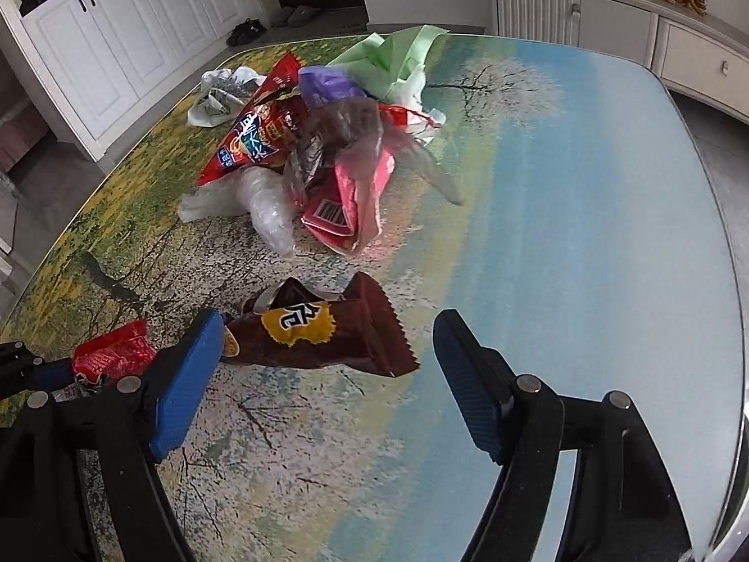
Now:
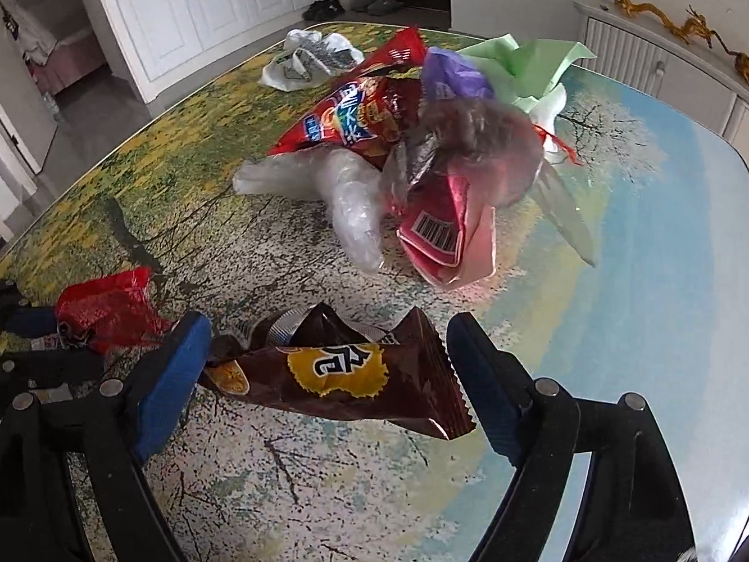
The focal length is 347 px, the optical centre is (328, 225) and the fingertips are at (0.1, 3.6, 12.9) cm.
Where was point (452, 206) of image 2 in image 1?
[340, 189]
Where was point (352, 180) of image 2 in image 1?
[262, 189]
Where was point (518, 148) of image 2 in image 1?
[376, 130]
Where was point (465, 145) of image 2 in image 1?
[343, 139]
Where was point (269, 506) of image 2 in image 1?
[251, 455]
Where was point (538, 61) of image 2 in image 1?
[395, 51]
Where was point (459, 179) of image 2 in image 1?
[345, 166]
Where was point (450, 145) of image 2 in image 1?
[331, 142]
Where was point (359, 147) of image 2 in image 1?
[266, 161]
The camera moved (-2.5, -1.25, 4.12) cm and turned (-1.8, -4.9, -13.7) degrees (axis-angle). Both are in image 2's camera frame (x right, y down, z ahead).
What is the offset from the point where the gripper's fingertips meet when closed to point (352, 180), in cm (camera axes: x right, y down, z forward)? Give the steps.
Match in image 1: (262, 189)
Lens distortion: small
Corrected for the turn = (262, 189) rotated by (1.8, 4.9, 13.7) degrees = (303, 167)
Parallax in x = 303 - 352 = -49 px
Pixels from centre = 303 - 328 = -25 px
Depth = (focal length · move right - pixels from centre · move ahead) / parallax = (347 · (-2.5) - (-25) · 4.12) / (-49) = (-867.5 - (-103)) / (-49) = -764.5 / (-49) = 15.6 cm
Right of the camera = (x - centre x) · depth / focal length = (352 - 328) · 15.6 / 347 = 1.1 cm
Down from the camera = (y - centre y) · depth / focal length = (180 - 225) · 15.6 / 347 = -2.0 cm
From the fingertips = (right, down, depth) - fingertips = (1.1, -2.0, 15.6) - (0.1, 3.6, 12.9) = (1.0, -5.6, 2.7) cm
Would the fingertips close on that exact spot? no
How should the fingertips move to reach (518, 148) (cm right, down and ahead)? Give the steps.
Match in image 1: (376, 130)
Lens distortion: too large to triangulate
Depth ≈ 11.9 cm
Right of the camera ≈ 7.5 cm
Down from the camera ≈ -3.0 cm
From the fingertips = (right, down, depth) - fingertips = (7.5, -3.0, 11.9) - (0.1, 3.6, 12.9) = (7.4, -6.6, -1.0) cm
Would the fingertips close on that exact spot? no
